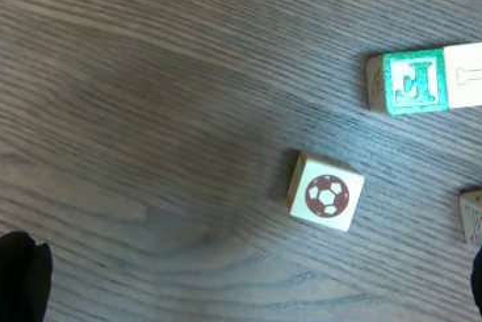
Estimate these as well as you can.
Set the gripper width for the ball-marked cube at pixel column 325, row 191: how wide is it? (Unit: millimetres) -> 33mm.
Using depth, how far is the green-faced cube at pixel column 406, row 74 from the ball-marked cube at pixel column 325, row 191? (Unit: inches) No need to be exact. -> 3in.
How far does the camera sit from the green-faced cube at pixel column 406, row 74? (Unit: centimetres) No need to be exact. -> 21cm.
